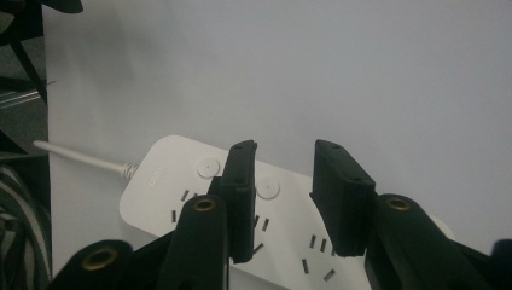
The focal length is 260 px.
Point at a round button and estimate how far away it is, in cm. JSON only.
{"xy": [267, 186], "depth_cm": 17.1}
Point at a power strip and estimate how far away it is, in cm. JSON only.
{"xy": [296, 262], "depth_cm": 15.0}
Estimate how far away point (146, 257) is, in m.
0.062
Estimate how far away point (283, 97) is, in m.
0.247
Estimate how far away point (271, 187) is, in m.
0.171
